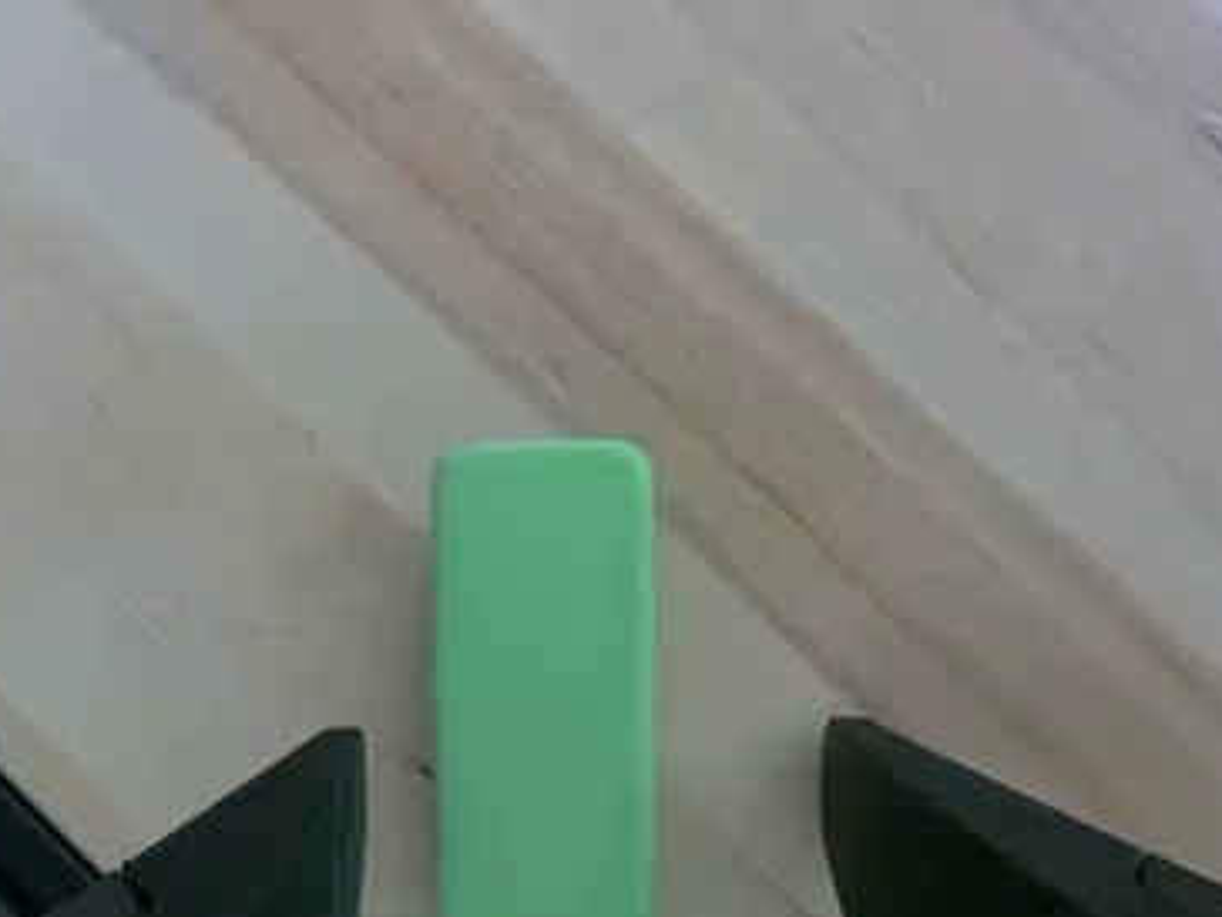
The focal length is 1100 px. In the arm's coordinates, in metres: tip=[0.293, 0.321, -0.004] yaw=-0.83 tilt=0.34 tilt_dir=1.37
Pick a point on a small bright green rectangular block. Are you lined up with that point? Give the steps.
Small bright green rectangular block: at (542, 502)
Where the gripper would land: (616, 785)
Gap right in the picture ≈ -0.007 m
Gap up in the picture ≈ 0.028 m
Picture right, in the arm's axes = (cos(yaw), sin(yaw)) = (cos(-0.83), sin(-0.83)) = (0.675, -0.738)
Picture up, in the arm's axes = (-sin(yaw), cos(yaw)) = (0.738, 0.675)
Move = gap right × picture right + gap up × picture up = -0.007 × (0.675, -0.738) + 0.028 × (0.738, 0.675) = (0.016, 0.024) m
New position = tip + move = (0.293, 0.321) + (0.016, 0.024) = (0.309, 0.345) m
Distance to move = √(0.016² + 0.024²) = 0.029 m
Lined up (within 0.02 m)? 0.029 ≥ 0.02, so no
